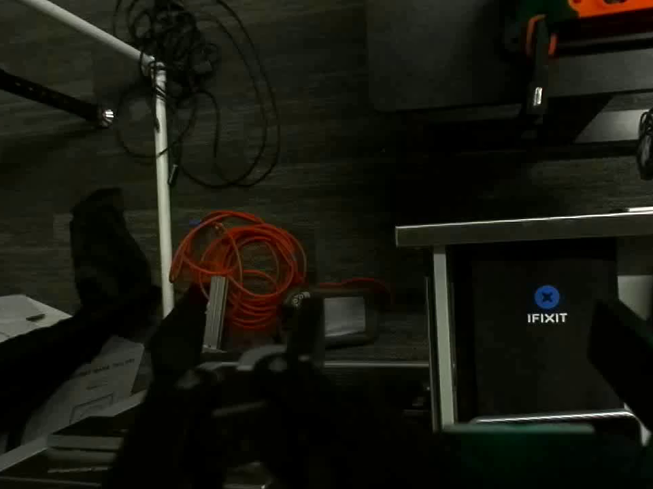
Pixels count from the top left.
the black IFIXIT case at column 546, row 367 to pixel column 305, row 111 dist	4 feet
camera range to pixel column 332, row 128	4 feet
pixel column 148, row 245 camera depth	5 feet
